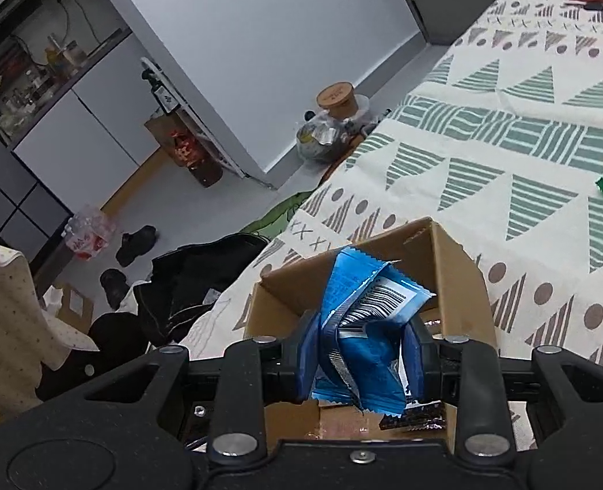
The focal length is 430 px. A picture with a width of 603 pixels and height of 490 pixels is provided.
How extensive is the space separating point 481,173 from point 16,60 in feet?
9.571

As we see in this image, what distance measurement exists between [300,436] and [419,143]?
35.2 centimetres

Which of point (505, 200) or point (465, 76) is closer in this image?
point (505, 200)

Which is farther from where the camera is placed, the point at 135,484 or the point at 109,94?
the point at 109,94

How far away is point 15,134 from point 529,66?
2575mm

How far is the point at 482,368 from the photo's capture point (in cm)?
8.2

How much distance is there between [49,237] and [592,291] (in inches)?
126.21

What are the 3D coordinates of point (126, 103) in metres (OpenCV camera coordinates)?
(-1.039, -0.791, 2.263)

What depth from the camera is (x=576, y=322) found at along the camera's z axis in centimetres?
24.9

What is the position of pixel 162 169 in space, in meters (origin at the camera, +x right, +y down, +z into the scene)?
(-0.816, -0.424, 2.384)

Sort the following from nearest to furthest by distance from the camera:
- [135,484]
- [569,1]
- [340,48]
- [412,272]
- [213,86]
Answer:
[135,484] < [412,272] < [569,1] < [213,86] < [340,48]

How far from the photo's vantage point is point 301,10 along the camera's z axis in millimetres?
1352

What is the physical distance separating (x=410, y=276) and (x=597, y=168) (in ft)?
0.671

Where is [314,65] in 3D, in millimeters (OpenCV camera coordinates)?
(36, -642, 1455)

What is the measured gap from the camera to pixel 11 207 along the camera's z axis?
250.9 cm

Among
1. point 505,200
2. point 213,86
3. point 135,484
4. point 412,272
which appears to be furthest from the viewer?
point 213,86

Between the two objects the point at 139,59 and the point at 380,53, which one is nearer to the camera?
the point at 380,53

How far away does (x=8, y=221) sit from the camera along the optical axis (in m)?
2.524

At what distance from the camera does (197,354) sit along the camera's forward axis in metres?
0.463

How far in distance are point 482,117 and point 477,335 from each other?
31.0 centimetres

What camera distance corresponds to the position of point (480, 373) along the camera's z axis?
0.259 feet

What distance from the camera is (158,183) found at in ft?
7.471

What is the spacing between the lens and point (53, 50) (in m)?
2.253
